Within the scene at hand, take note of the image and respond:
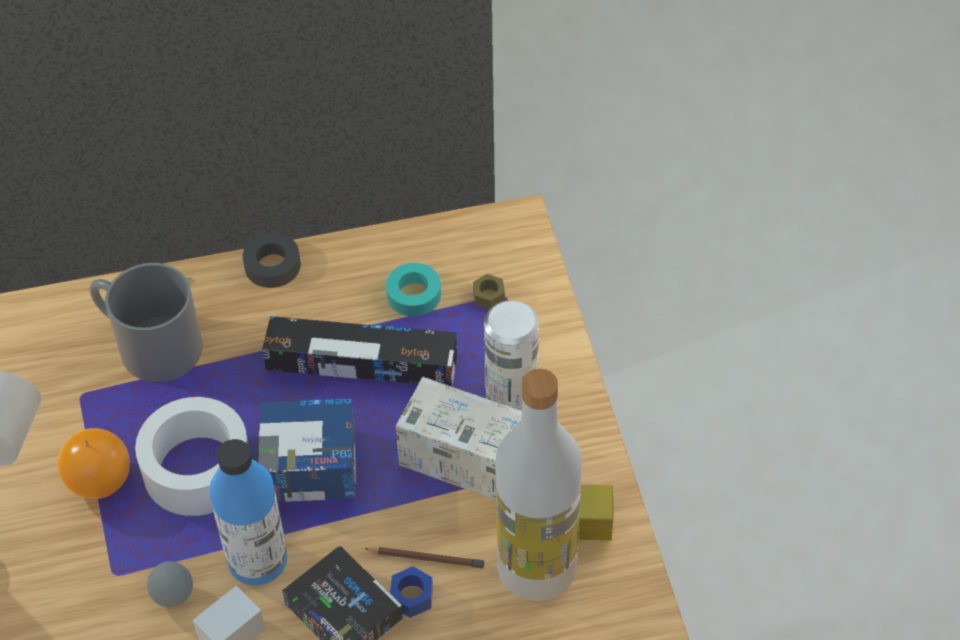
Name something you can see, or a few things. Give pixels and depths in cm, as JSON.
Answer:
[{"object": "cube", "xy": [596, 512], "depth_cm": 172.9}, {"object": "nut", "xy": [485, 285], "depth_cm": 193.9}]

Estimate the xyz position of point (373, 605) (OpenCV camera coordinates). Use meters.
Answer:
(-0.099, 0.264, 1.686)

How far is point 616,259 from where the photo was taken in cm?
306.0

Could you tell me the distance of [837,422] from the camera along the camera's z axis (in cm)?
285.3

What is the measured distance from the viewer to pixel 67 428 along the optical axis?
184.6 centimetres

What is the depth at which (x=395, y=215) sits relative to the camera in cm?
243.7

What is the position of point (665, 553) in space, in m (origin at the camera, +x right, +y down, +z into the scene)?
(0.277, 0.348, 2.716)

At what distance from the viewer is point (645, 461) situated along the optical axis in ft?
9.24

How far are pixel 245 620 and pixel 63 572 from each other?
0.664ft

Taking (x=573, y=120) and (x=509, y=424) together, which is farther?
(x=573, y=120)

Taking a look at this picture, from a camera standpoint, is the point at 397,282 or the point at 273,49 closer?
the point at 397,282

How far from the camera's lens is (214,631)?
5.452 feet

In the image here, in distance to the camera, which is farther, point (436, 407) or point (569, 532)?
point (436, 407)

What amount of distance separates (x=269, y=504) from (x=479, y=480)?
0.745 feet

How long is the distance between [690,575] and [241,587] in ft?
3.64

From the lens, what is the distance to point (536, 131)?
127.62 inches

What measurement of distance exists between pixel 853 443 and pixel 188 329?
1329mm

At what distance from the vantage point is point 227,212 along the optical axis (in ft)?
7.73
